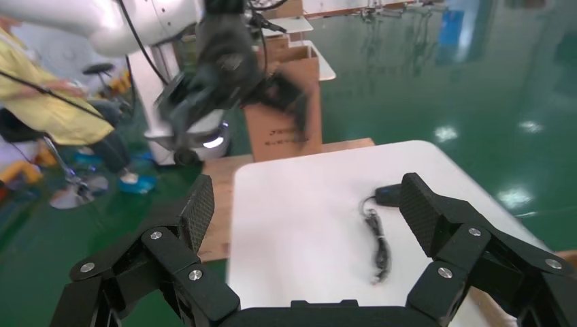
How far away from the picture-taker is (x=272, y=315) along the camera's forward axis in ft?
0.221

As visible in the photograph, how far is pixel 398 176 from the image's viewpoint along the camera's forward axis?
0.746 m

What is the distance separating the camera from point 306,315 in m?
0.067

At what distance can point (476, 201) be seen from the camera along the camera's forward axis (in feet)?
2.128
